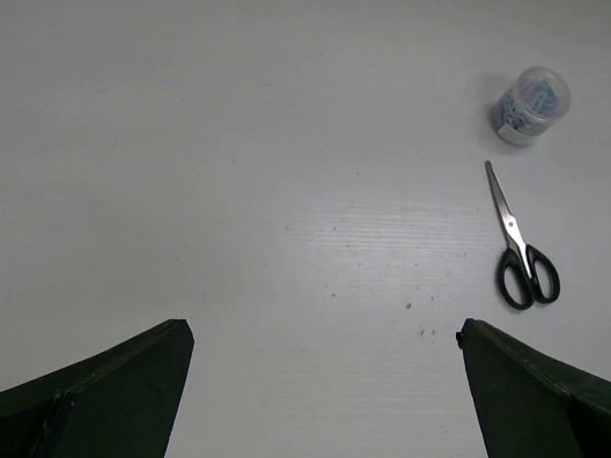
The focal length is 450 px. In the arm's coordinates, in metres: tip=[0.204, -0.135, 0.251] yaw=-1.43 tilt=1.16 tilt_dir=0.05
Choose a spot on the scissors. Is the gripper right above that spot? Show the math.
Scissors: at (521, 258)
Where the gripper would land: (279, 373)
Offset right in the picture ≈ 0.233 m
Offset up in the picture ≈ 0.111 m
Picture right, in the arm's axes = (cos(yaw), sin(yaw)) = (cos(-1.43), sin(-1.43)) = (0.140, -0.990)
Picture up, in the arm's axes = (-sin(yaw), cos(yaw)) = (0.990, 0.140)
Move = offset right × picture right + offset up × picture up = 0.233 × (0.140, -0.990) + 0.111 × (0.990, 0.140) = (0.143, -0.215) m
New position = tip + move = (0.204, -0.135) + (0.143, -0.215) = (0.347, -0.350) m
Distance to move = √(0.143² + (-0.215)²) = 0.258 m
Lined up (within 0.02 m)? 0.258 ≥ 0.02, so no
